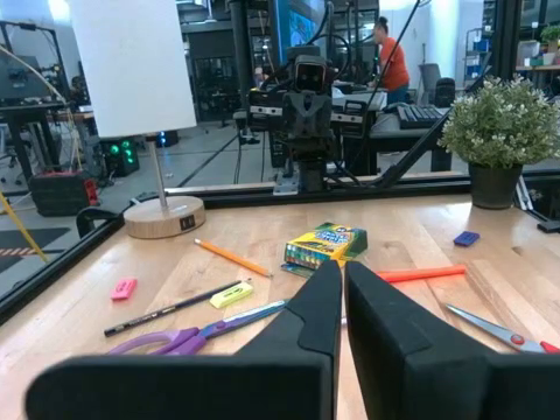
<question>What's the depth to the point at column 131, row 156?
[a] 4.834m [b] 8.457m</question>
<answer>a</answer>
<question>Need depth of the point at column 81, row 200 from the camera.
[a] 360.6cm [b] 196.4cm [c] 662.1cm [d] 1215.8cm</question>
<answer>a</answer>
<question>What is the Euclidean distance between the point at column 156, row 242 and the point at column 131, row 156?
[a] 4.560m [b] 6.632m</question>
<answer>a</answer>
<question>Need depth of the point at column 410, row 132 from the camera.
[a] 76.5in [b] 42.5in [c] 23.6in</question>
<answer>b</answer>
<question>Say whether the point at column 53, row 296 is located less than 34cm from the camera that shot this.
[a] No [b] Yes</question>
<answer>a</answer>
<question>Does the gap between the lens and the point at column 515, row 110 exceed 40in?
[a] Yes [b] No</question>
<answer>b</answer>
